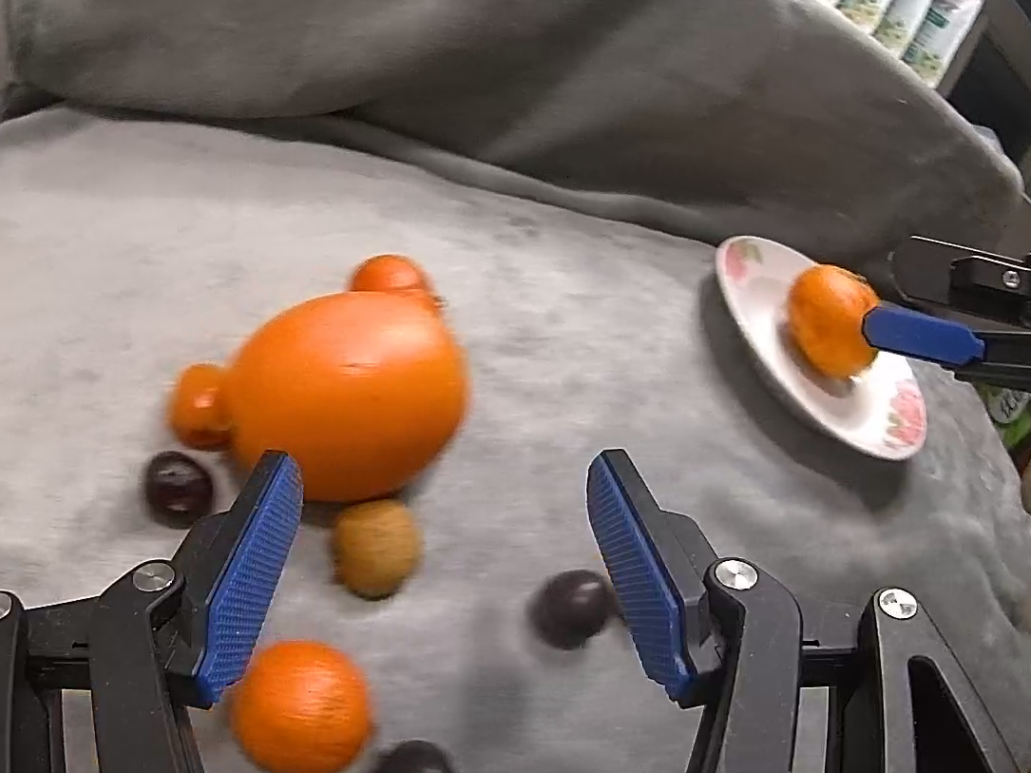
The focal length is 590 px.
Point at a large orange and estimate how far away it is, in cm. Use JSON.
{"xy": [353, 383], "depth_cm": 15.7}
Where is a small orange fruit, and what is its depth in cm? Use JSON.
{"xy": [300, 709], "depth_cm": 10.6}
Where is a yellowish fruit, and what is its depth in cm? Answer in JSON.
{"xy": [379, 542], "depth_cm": 15.9}
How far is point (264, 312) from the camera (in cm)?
22.9
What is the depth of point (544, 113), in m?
0.339
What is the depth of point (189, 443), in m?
0.176
